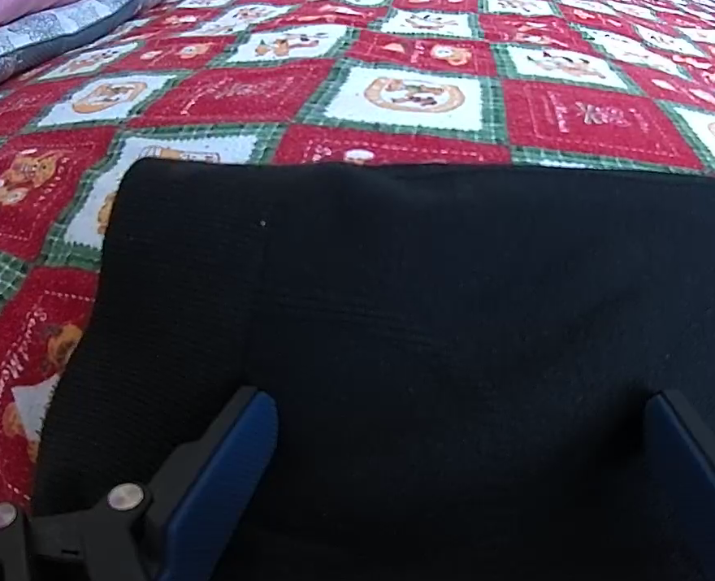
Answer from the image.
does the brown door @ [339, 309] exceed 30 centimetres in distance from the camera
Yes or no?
no brown door visible
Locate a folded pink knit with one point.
no folded pink knit in this image
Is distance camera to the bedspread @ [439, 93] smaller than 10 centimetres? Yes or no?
no
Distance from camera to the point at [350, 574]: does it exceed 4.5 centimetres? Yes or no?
yes
